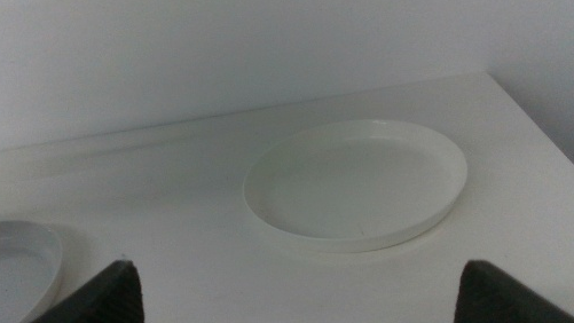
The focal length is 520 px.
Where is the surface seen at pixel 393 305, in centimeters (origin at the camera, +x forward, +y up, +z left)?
(33.3, -9.1, -6.8)

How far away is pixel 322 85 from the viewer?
0.621 meters

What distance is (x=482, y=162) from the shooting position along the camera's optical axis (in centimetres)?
45.5

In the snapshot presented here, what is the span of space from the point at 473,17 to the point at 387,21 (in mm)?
94

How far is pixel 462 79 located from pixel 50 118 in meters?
0.498

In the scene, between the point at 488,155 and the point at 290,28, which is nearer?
the point at 488,155

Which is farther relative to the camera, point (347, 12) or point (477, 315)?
point (347, 12)

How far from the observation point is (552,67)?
0.617 m

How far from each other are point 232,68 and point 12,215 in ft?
0.934

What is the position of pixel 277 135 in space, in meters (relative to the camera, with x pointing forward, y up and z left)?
(0.568, 0.028, 0.010)

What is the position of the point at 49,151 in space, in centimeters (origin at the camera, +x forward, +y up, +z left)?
(63.2, 1.2, 29.4)

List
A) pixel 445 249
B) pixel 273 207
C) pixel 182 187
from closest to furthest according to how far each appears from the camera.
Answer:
pixel 445 249, pixel 273 207, pixel 182 187

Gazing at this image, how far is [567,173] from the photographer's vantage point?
42.0 cm

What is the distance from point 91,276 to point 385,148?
283 mm

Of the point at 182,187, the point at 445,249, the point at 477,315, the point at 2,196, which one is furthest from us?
the point at 2,196

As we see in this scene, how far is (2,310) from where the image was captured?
38.3cm

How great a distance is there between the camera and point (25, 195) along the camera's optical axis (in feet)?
1.780

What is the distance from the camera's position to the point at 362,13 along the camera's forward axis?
57.9 cm

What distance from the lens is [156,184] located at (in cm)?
51.8

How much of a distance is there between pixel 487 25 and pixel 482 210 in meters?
0.278

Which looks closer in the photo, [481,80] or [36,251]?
[36,251]

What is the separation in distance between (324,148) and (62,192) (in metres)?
0.278

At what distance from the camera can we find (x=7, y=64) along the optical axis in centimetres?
59.5
